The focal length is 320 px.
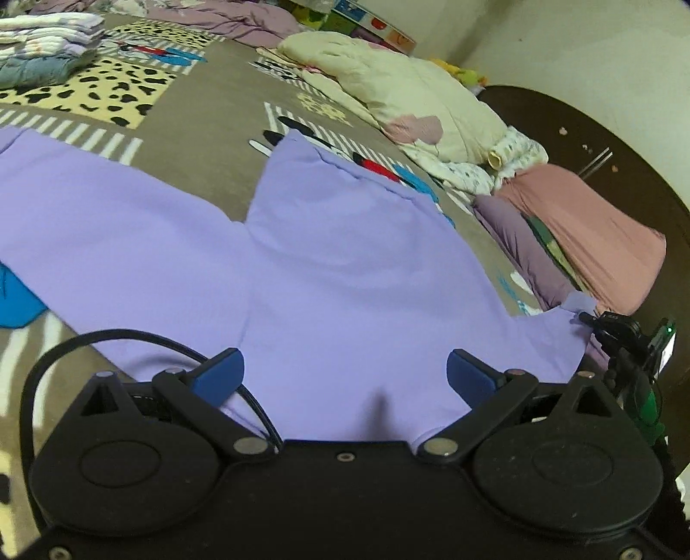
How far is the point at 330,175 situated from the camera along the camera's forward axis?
15.90 inches

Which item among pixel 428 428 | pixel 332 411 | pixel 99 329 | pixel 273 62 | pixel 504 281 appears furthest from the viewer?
pixel 273 62

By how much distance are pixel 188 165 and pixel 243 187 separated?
0.204 ft

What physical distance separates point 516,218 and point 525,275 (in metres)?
0.15

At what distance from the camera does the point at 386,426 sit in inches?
7.82

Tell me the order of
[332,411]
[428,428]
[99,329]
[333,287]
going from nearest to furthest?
[99,329] < [332,411] < [428,428] < [333,287]

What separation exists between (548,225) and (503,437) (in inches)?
33.09

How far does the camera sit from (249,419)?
0.15m

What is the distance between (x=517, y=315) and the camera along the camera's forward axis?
473 mm

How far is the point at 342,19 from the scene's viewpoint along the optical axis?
49.40 inches

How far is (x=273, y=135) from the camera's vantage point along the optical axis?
16.77 inches

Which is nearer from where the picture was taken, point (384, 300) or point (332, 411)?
point (332, 411)

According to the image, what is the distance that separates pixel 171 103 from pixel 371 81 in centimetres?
64.1

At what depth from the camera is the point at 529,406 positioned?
0.08m

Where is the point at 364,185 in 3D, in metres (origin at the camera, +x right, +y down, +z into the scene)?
(0.025, -0.131, 0.445)

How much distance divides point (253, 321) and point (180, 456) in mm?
151

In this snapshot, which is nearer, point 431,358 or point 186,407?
point 186,407

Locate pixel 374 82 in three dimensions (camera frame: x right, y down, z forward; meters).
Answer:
(0.079, -0.556, 0.795)

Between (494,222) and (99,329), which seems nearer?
(99,329)

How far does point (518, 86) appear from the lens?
1.21 meters

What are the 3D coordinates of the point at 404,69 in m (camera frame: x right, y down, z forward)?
(0.180, -0.654, 0.844)

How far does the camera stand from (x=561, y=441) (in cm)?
5.3

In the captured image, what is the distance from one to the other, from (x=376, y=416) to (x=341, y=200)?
0.26m
